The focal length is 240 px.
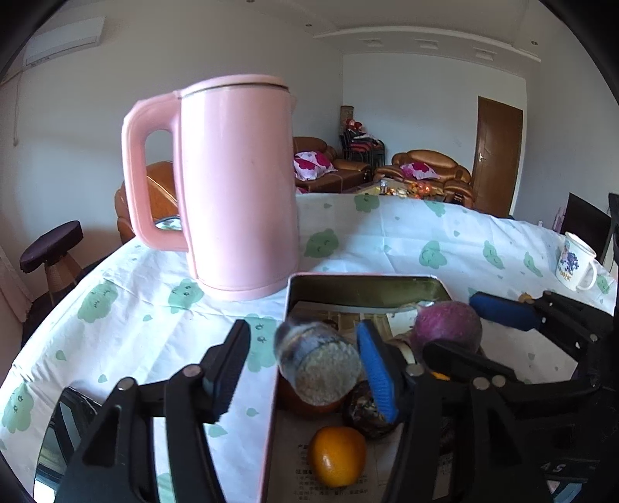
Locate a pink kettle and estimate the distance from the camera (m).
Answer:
[236, 190], 0.201 m

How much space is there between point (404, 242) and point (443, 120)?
4202 mm

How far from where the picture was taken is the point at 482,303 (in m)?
0.127

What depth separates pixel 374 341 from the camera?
3.72 inches

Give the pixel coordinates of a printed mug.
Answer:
(575,260)

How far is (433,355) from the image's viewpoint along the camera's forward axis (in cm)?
10.5

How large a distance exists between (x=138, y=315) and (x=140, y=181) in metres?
0.147

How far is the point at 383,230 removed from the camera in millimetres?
354

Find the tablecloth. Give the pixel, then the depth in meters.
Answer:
[406, 240], 0.347 meters

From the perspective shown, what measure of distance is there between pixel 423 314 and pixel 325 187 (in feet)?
8.063

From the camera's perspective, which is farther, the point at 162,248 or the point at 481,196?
the point at 481,196

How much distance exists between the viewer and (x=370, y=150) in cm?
351.0

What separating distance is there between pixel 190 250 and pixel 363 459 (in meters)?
0.244

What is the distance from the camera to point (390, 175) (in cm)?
307.8

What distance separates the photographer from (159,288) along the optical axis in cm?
25.7

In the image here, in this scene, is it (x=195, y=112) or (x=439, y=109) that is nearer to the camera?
(x=195, y=112)

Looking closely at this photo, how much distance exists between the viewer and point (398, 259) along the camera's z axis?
32.5 cm

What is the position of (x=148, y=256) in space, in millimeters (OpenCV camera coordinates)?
(-217, -12, 282)

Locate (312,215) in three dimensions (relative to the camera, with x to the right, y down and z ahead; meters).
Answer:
(0.015, -0.077, 0.367)

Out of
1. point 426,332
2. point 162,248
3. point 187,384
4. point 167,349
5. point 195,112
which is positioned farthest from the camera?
point 162,248
